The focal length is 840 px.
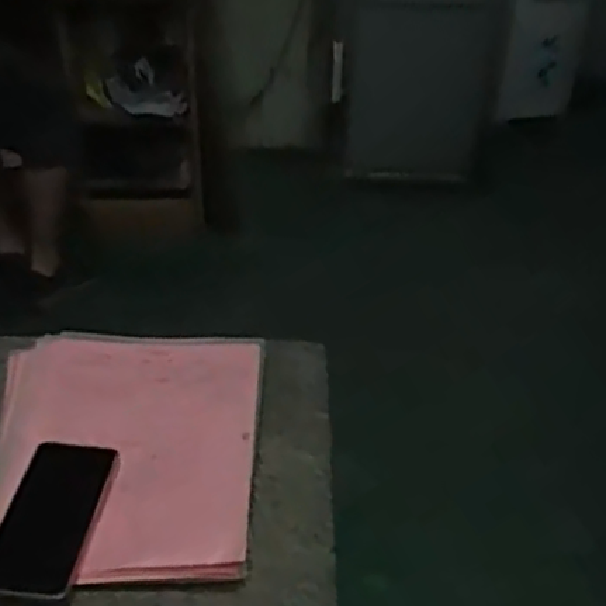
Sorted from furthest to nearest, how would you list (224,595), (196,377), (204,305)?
(204,305)
(196,377)
(224,595)

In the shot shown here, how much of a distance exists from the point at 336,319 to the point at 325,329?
4.1 cm

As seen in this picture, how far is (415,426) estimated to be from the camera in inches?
92.58

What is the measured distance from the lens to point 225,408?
806 mm

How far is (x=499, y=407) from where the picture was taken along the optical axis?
7.687 feet

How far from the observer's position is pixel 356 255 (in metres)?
2.285

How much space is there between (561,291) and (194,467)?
1745mm

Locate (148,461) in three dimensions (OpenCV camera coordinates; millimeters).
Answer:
(-144, 148, 769)

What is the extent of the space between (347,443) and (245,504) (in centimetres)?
166.8

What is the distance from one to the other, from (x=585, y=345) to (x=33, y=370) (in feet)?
5.745

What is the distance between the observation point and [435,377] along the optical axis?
7.683 ft

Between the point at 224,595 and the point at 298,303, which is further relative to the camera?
the point at 298,303

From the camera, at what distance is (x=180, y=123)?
2295 mm

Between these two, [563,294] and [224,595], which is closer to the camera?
[224,595]

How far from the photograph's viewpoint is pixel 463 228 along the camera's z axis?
2.297 meters

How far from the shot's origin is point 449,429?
2.343m

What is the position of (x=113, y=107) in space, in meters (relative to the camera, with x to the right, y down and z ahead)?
(-0.521, -0.535, 2.323)

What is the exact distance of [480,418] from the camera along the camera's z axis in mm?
2341

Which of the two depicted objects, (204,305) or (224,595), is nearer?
(224,595)

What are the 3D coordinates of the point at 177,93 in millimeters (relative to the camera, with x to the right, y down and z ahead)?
(-336, -560, 2282)

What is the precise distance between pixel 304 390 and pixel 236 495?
7.61 inches

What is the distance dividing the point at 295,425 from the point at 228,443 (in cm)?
8.9

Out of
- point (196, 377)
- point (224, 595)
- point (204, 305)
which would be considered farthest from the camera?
point (204, 305)
